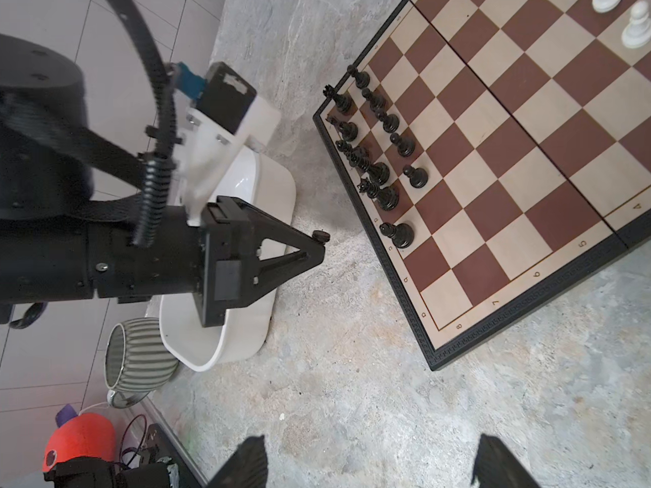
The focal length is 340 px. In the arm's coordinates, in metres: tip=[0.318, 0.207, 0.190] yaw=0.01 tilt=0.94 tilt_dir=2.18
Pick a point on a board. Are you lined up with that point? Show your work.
Board: at (575, 136)
Spot straight below the gripper: (524, 398)
Gap right in the image ≈ 0.056 m
Gap up in the image ≈ 0.154 m
Image right, in the arm's axes = (cos(yaw), sin(yaw)) = (cos(0.01), sin(0.01)) = (1.000, 0.010)
Image up, in the arm's axes = (-sin(yaw), cos(yaw)) = (-0.010, 1.000)
Move = gap right × image right + gap up × image up = 0.056 × (1.000, 0.010) + 0.154 × (-0.010, 1.000) = (0.054, 0.155) m
Goal = tip + move = (0.318, 0.207) + (0.054, 0.155) = (0.372, 0.362) m
Length of the move = √(0.054² + 0.155²) = 0.164 m
Lined up (within 0.02 m)? 0.164 ≥ 0.02, so no
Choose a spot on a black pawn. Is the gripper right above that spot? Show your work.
Black pawn: at (398, 232)
Spot straight below the gripper: (524, 398)
Gap right in the image ≈ -0.074 m
Gap up in the image ≈ 0.118 m
Image right, in the arm's axes = (cos(yaw), sin(yaw)) = (cos(0.01), sin(0.01)) = (1.000, 0.010)
Image up, in the arm's axes = (-sin(yaw), cos(yaw)) = (-0.010, 1.000)
Move = gap right × image right + gap up × image up = -0.074 × (1.000, 0.010) + 0.118 × (-0.010, 1.000) = (-0.075, 0.117) m
Goal = tip + move = (0.318, 0.207) + (-0.075, 0.117) = (0.243, 0.324) m
Length of the move = √((-0.075)² + 0.117²) = 0.139 m
Lined up (within 0.02 m)? 0.139 ≥ 0.02, so no
